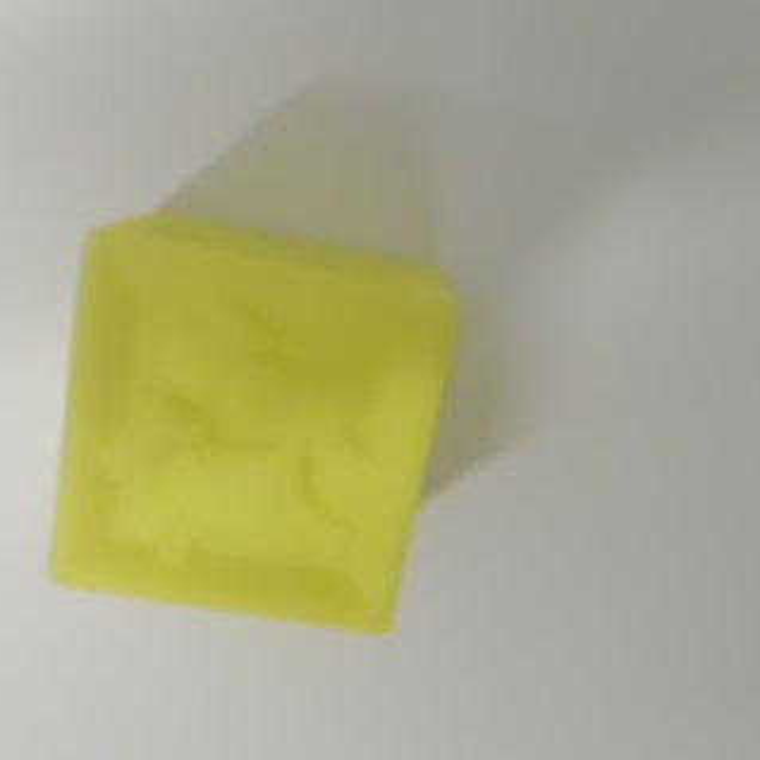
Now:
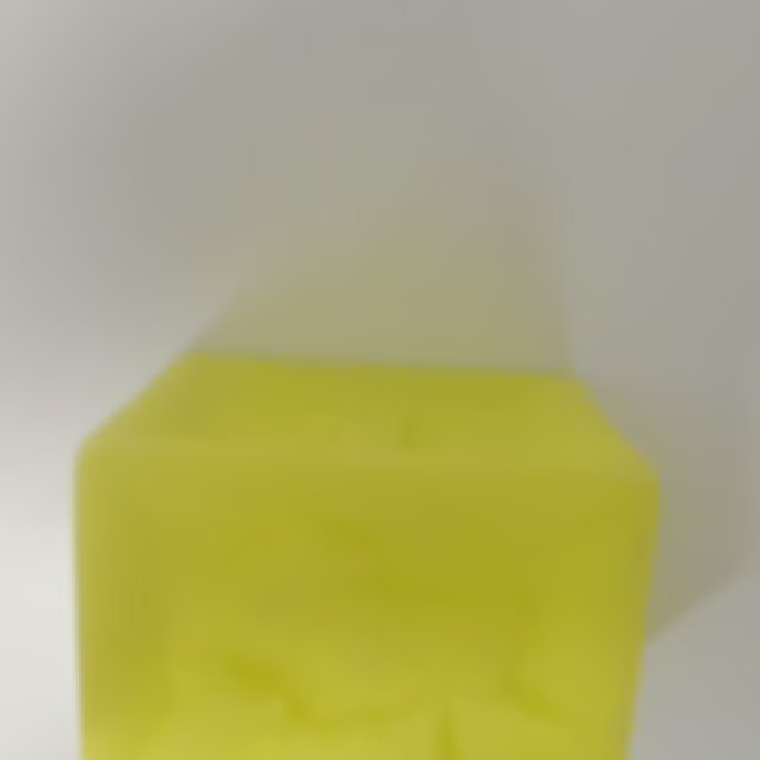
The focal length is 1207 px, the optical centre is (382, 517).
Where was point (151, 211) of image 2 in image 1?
[145, 107]
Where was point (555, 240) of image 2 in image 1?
[430, 169]
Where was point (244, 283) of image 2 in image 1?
[206, 169]
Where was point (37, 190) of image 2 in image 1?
[64, 80]
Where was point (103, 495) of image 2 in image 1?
[99, 270]
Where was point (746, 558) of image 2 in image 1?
[543, 420]
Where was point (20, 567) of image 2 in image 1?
[14, 360]
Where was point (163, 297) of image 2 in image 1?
[146, 171]
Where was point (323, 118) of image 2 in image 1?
[276, 58]
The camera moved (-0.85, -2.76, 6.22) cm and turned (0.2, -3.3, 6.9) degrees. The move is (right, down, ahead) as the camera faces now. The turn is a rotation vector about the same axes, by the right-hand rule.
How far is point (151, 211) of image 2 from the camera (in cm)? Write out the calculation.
In image 1: (145, 107)
Lens distortion: small
Corrected for the turn = (145, 107) rotated by (-0.2, 3.3, -6.9) degrees = (170, 143)
Parallax in y = 143 − 211 = -68 px
Pixels from centre = 143 − 517 = -374 px
Depth = (focal length × move down − pixels from centre × move ahead) / parallax = (1207 × (-2.76) − (-374) × 6.22) / (-68) = (-3331.32 − (-2326.28)) / (-68) = -1005.04 / (-68) = 14.8 cm
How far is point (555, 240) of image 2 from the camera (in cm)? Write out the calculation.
In image 1: (430, 169)
Lens distortion: small
Corrected for the turn = (430, 169) rotated by (-0.2, 3.3, -6.9) degrees = (458, 165)
Parallax in x = 458 − 555 = -97 px
Pixels from centre = 458 − 382 = 76 px
Depth = (focal length × move right − pixels from centre × move ahead) / parallax = (1207 × (-0.85) − 76 × 6.22) / (-97) = (-1025.95 − 472.72) / (-97) = -1498.67 / (-97) = 15.5 cm
